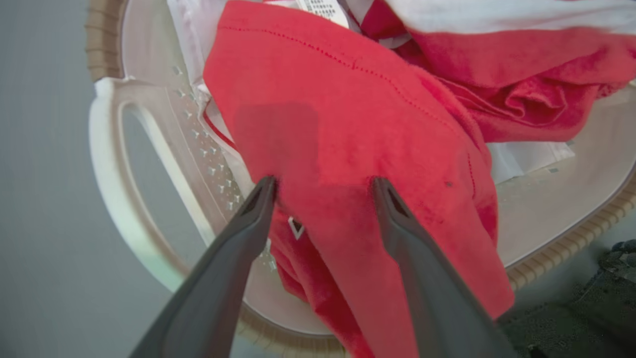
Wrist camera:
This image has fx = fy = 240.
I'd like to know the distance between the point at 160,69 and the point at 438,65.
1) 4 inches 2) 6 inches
2

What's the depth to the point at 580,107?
5 inches

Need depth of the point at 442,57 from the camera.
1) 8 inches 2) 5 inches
2

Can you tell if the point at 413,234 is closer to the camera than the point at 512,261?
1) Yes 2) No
1

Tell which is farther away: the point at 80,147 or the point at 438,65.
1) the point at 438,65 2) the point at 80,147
2

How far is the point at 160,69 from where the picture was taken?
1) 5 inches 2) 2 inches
1

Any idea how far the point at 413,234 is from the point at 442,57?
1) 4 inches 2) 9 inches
1

